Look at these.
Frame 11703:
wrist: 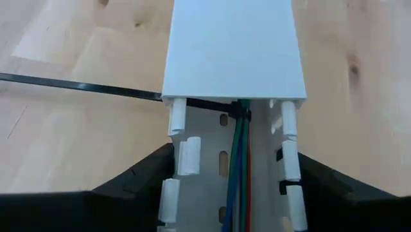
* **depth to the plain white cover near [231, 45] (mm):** 88
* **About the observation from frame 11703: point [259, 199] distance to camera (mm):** 99
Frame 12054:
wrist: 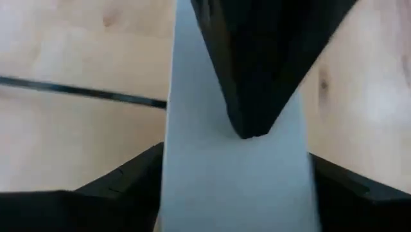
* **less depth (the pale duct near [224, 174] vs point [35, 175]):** pale duct near [224, 174]
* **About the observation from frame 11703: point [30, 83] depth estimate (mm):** 138
